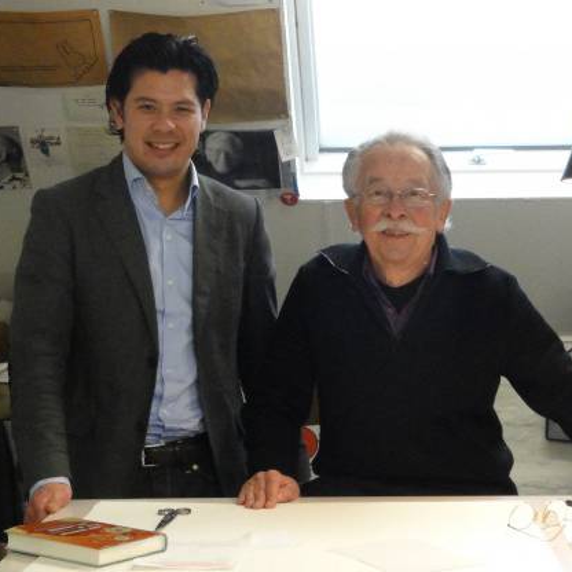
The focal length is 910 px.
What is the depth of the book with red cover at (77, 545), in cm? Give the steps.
Opposite edges: (12, 527), (159, 553)
Real size ≈ 22.2 cm
Size in the image = √((159 − 12)² + (553 − 527)²) = 149 px
Distance from the camera = focal length × real size ÷ size in the image = 910 × 22.2 ÷ 149 = 135.6 cm
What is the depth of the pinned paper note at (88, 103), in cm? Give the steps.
Opposite edges: (62, 105), (106, 105)
Real size ≈ 12.2 cm
Size in the image = 106 − 62 = 44 px
Distance from the camera = focal length × real size ÷ size in the image = 910 × 12.2 ÷ 44 = 252.3 cm
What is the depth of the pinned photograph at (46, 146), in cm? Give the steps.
Opposite edges: (48, 126), (48, 166)
Real size ≈ 11.3 cm
Size in the image = 166 − 126 = 40 px
Distance from the camera = focal length × real size ÷ size in the image = 910 × 11.3 ÷ 40 = 257.1 cm
